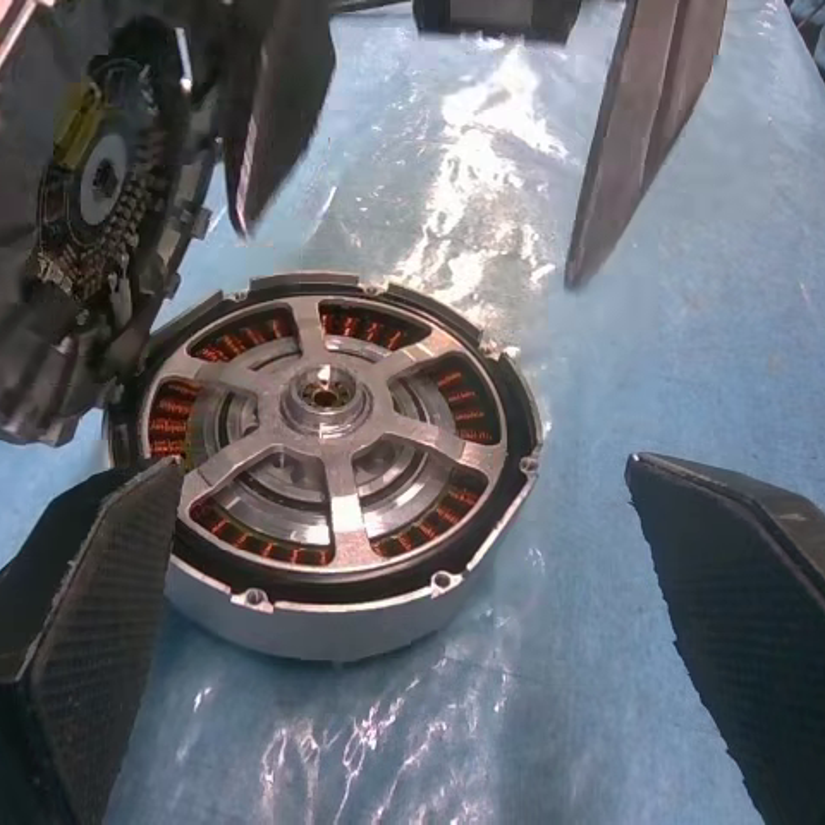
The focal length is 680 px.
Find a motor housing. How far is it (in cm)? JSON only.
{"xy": [337, 593], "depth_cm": 12.2}
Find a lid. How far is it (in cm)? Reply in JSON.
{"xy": [62, 207], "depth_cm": 10.5}
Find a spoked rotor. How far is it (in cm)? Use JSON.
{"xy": [325, 421], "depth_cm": 14.0}
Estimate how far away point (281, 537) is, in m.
0.129
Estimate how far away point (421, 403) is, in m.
0.150
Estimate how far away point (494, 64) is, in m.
0.342
